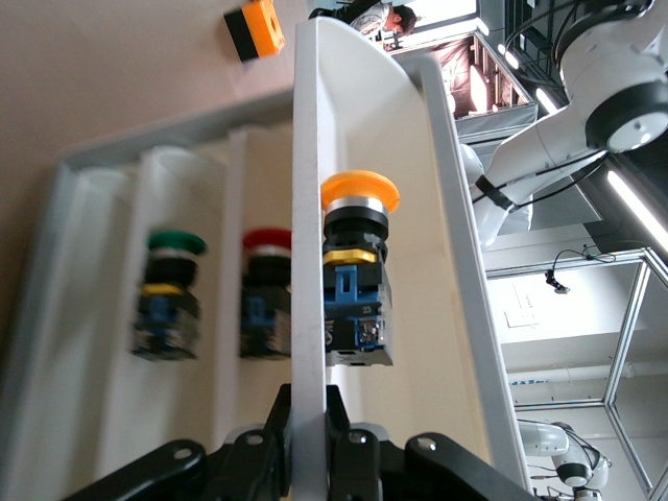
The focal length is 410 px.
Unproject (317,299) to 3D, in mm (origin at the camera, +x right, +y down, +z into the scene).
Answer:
(-7, 16, 149)

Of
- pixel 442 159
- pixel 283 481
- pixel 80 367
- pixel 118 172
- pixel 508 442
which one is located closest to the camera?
pixel 283 481

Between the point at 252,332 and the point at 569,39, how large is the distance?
60.6 centimetres

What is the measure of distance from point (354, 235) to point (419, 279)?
7.6cm

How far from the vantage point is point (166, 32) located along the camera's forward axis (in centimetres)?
47.1

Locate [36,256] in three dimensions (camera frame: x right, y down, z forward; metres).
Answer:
(-0.207, 0.001, 0.275)

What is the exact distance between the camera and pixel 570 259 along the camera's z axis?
1.623 metres

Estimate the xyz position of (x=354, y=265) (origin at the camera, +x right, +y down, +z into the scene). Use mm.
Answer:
(7, 4, 168)

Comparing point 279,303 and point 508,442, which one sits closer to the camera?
point 508,442

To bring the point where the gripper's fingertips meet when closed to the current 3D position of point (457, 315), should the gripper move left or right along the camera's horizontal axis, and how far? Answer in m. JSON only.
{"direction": "right", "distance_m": 0.066}

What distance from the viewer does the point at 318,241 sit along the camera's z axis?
0.517ft

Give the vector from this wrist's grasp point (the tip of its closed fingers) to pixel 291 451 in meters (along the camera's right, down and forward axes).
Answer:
(-0.004, 0.002, -0.033)

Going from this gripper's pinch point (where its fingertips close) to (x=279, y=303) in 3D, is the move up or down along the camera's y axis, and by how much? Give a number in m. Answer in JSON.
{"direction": "up", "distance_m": 0.035}

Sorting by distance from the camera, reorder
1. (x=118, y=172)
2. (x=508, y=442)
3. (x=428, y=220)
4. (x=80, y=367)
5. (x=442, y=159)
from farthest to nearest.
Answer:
(x=118, y=172) > (x=80, y=367) > (x=428, y=220) > (x=442, y=159) > (x=508, y=442)

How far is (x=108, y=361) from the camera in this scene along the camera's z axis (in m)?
0.281

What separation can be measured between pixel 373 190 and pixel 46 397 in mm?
235

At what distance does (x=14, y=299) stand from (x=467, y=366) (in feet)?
0.925

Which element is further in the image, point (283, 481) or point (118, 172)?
point (118, 172)

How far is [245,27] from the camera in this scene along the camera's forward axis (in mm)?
631

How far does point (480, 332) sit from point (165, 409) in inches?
7.45

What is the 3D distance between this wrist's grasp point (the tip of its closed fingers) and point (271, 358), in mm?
65

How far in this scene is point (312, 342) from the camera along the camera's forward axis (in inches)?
5.64

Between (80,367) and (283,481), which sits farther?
(80,367)

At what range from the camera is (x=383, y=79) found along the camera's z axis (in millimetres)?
238

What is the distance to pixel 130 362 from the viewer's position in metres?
0.226

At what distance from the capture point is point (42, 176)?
29.1 cm

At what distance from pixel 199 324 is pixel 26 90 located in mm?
215
